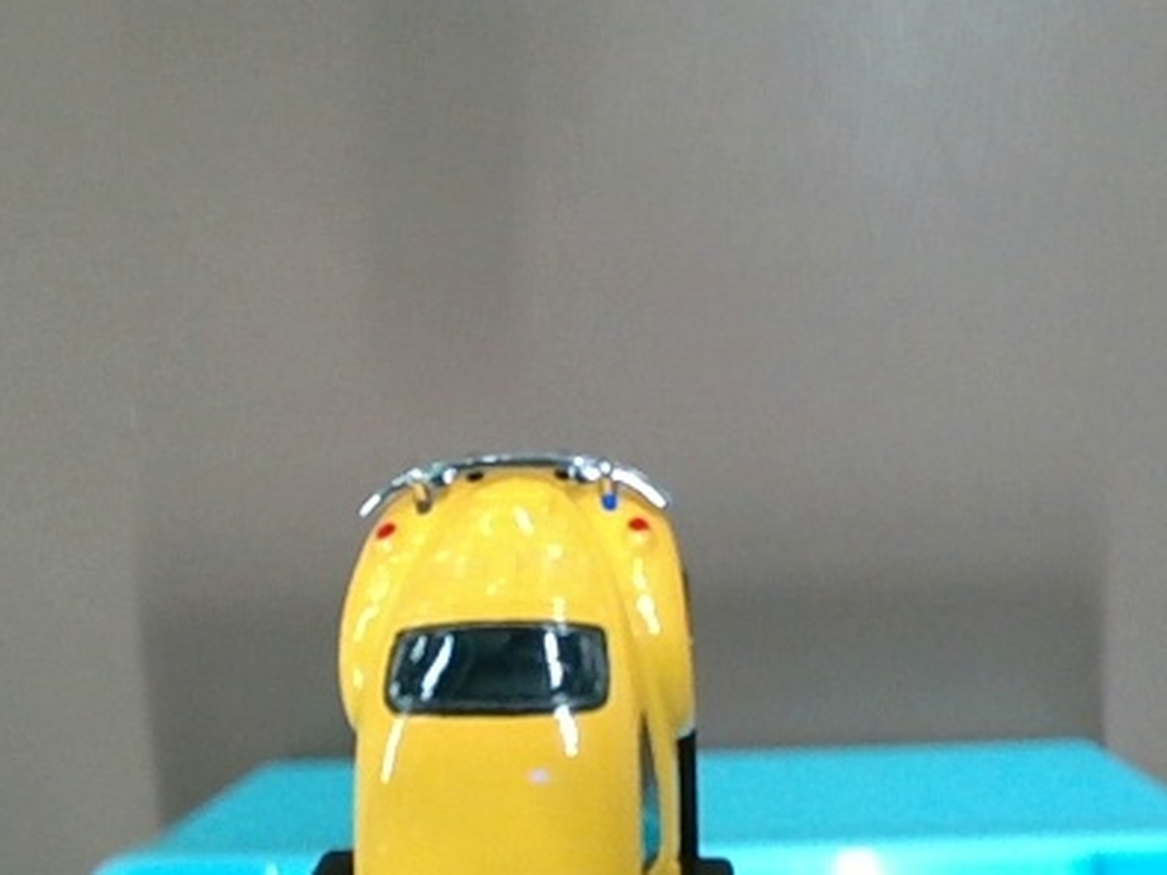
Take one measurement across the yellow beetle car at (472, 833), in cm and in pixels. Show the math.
True size ≈ 4.0 cm
Opposite edges: (355, 833), (679, 833)
Size in pixels = 679 − 355 = 324 px
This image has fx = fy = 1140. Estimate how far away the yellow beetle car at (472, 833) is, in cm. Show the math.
Distance = focal length × true size ÷ size in pixels = 1140 × 4.0 ÷ 324 = 14.1 cm
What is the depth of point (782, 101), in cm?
36.7
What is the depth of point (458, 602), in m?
0.139
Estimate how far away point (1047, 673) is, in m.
0.389
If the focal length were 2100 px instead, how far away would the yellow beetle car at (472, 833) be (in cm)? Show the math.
Distance = focal length × true size ÷ size in pixels = 2100 × 4.0 ÷ 324 = 25.9 cm
